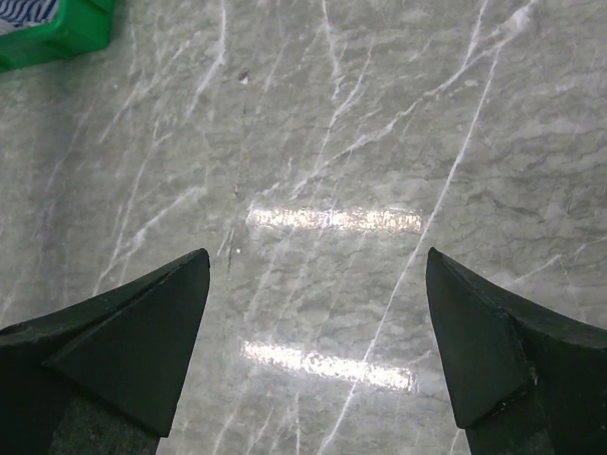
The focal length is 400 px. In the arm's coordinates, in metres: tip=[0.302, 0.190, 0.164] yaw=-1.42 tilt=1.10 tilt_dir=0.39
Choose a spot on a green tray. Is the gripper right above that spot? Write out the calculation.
Green tray: pixel (78, 30)
Spot straight below the gripper: (412, 270)
Offset right in the image: about -0.334 m
Offset up in the image: about 0.252 m
Image right, in the arm's axes = (cos(yaw), sin(yaw)) = (cos(-1.42), sin(-1.42)) = (0.150, -0.989)
Image up, in the arm's axes = (-sin(yaw), cos(yaw)) = (0.989, 0.150)
Move = offset right * image right + offset up * image up = -0.334 * (0.150, -0.989) + 0.252 * (0.989, 0.150) = (0.199, 0.368) m
Target = tip + move = (0.302, 0.190) + (0.199, 0.368) = (0.501, 0.558) m
Distance to move = sqrt(0.199^2 + 0.368^2) = 0.418 m
Lined up (within 0.02 m)? 0.418 >= 0.02, so no
